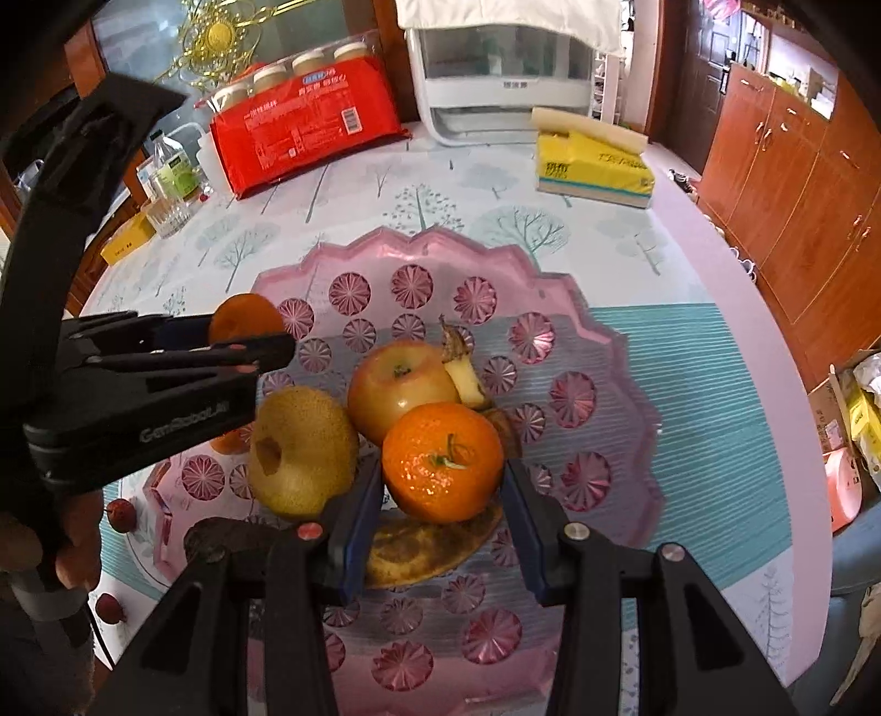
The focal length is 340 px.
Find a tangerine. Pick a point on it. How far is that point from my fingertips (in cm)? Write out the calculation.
Where the fingertips would meet: at (444, 471), depth ~ 12.9 cm
Tangerine: at (441, 453), depth ~ 10.3 cm
Ahead = object depth - fingertip depth = 10.3 - 12.9 = -2.6 cm
Right of the fingertips ~ -0.1 cm
Down from the fingertips ~ -1.3 cm
Straight-line distance = sqrt(ahead**2 + right**2 + down**2) = sqrt((-2.6)**2 + (-0.1)**2 + (-1.3)**2) = 2.9 cm
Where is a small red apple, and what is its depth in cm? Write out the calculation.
Location: (399, 376)
Edge pixels: (348, 413), (442, 361)
Apparent size = sqrt((442 - 348)**2 + (413 - 361)**2) = 107 px
Actual size ~ 5.4 cm
Distance from the camera = focal length * actual size / apparent size = 340 * 5.4 / 107 = 17.2 cm
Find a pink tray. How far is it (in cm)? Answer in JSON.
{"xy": [463, 640], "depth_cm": 11.7}
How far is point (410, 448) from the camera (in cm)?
10.7
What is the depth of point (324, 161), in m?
0.431
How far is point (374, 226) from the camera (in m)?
0.322
